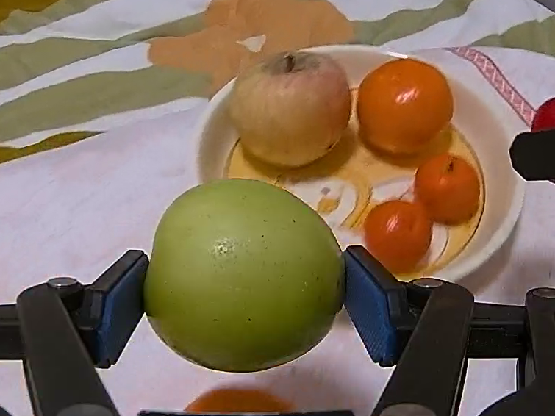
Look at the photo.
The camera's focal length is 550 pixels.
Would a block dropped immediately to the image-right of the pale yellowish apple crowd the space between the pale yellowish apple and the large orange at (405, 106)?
yes

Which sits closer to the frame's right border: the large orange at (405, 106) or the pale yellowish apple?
the large orange

